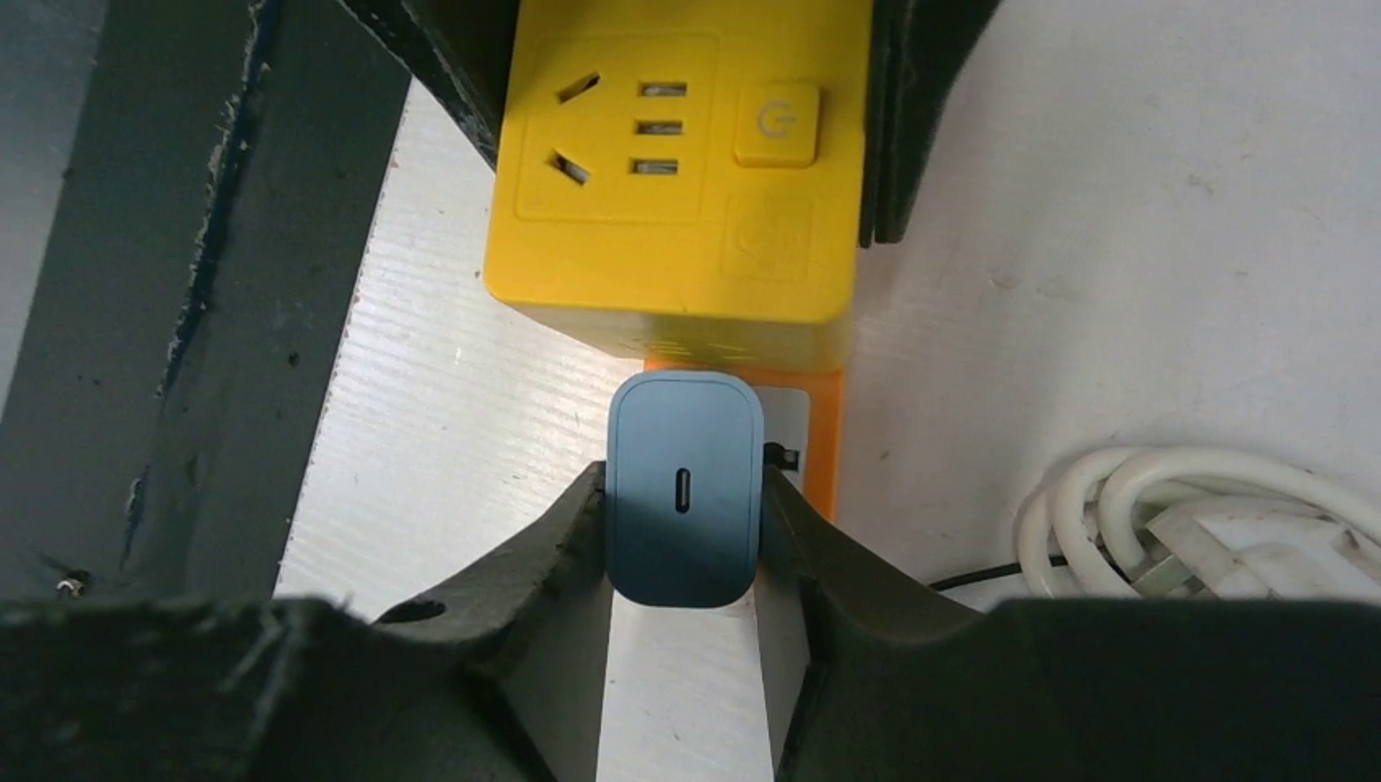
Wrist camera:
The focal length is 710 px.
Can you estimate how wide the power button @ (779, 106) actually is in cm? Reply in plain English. 1.2 centimetres
